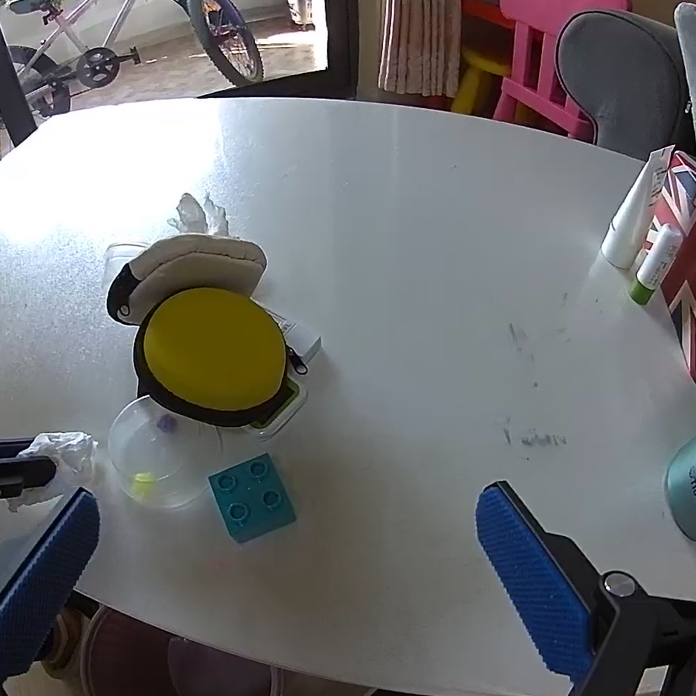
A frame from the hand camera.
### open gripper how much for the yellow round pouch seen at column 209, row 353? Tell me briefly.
About 0.074 meters, judging by the image.

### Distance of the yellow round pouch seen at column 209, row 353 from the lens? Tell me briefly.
Maybe 0.210 meters.

